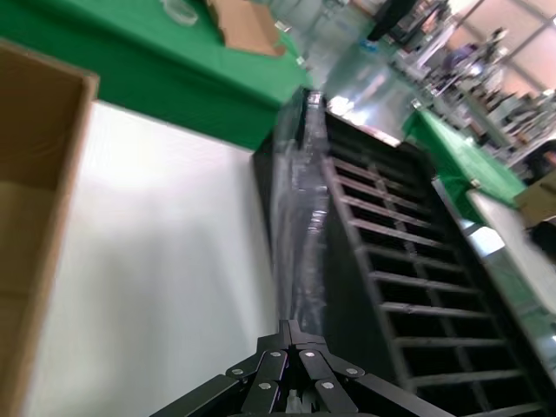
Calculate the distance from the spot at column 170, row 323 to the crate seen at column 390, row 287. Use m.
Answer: Estimated: 0.269 m.
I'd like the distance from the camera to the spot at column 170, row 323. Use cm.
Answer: The spot at column 170, row 323 sits about 36.0 cm away.
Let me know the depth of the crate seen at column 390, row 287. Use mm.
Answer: Close to 434 mm.
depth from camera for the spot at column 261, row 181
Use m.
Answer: Estimated at 0.570 m.
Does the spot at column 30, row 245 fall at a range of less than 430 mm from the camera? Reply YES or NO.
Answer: YES
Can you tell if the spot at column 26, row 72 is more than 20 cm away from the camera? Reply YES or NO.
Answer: YES
